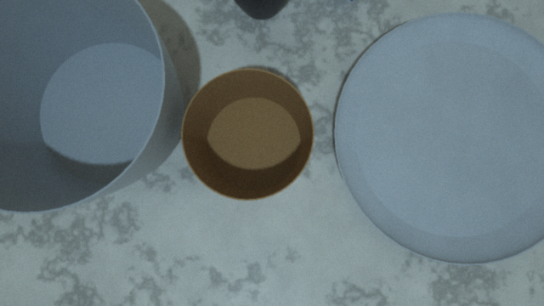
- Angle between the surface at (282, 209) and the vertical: 90°
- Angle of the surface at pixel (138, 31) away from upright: 10°
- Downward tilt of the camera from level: 86°
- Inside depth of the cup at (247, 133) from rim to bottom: 67 mm
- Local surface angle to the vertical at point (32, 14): 9°
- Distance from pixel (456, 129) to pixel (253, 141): 187 mm
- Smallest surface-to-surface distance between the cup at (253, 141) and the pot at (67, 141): 8 mm
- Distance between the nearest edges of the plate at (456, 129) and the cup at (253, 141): 28 mm
